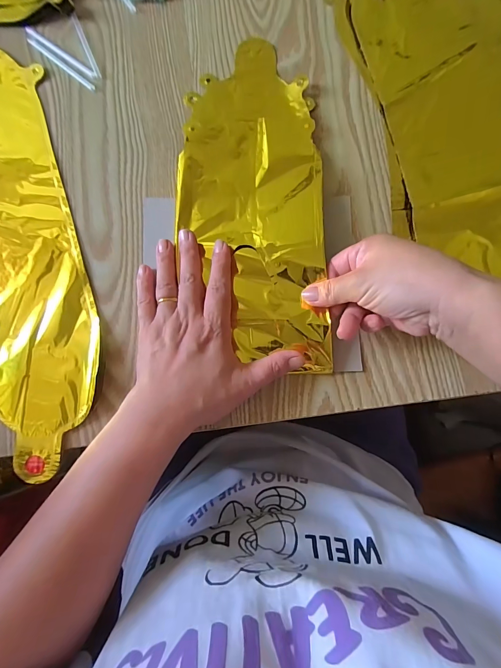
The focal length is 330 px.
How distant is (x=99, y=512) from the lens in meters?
0.22

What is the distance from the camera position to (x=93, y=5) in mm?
335

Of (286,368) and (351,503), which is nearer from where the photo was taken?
(286,368)

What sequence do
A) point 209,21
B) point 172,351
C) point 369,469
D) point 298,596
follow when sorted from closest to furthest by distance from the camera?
1. point 298,596
2. point 172,351
3. point 209,21
4. point 369,469

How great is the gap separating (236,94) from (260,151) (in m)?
0.07

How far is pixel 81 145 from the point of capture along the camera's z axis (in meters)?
0.32

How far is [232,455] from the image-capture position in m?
0.41

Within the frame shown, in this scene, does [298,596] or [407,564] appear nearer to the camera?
[298,596]

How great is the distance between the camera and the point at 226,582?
0.21 metres

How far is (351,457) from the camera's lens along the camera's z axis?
414mm

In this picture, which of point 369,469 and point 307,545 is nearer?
point 307,545

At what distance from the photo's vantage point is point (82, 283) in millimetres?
301

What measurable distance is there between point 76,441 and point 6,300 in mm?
142

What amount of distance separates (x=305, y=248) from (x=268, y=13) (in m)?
0.26

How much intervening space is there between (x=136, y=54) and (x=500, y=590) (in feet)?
1.81

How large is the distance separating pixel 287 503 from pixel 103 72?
464 millimetres

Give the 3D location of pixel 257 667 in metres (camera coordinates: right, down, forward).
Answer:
(0.004, 0.167, 0.165)

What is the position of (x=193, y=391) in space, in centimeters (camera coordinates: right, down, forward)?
(-4.2, 4.3, 24.5)

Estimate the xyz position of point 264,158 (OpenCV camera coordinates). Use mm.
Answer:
(13, -167, 313)

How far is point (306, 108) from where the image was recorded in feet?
1.04

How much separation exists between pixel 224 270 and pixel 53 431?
20.0 cm

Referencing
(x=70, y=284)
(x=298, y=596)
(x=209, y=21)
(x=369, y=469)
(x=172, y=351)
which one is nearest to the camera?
(x=298, y=596)

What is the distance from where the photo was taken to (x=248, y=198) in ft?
1.01
